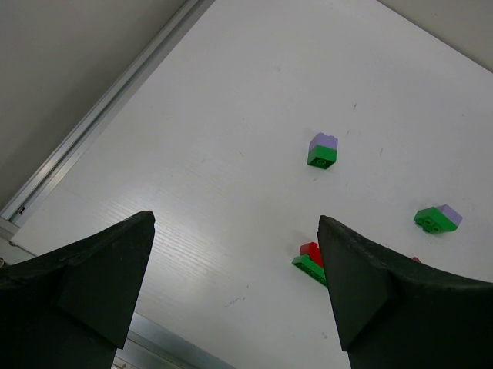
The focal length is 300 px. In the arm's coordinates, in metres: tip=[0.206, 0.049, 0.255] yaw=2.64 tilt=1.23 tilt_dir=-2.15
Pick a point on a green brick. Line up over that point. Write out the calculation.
Green brick: pixel (430, 218)
Where the gripper would land: (197, 263)
Error right in the picture ≈ 0.329 m
Error up in the picture ≈ 0.071 m
Picture right, in the arm's axes = (cos(yaw), sin(yaw)) = (cos(2.64), sin(2.64)) = (-0.877, 0.481)
Picture up, in the arm's axes = (-sin(yaw), cos(yaw)) = (-0.481, -0.877)
Move = error right * picture right + error up * picture up = 0.329 * (-0.877, 0.481) + 0.071 * (-0.481, -0.877) = (-0.323, 0.096) m
Goal = tip + move = (0.206, 0.049) + (-0.323, 0.096) = (-0.117, 0.145) m
Distance to move = sqrt((-0.323)^2 + 0.096^2) = 0.337 m
Already lined up (within 0.02 m)? 0.337 >= 0.02, so no
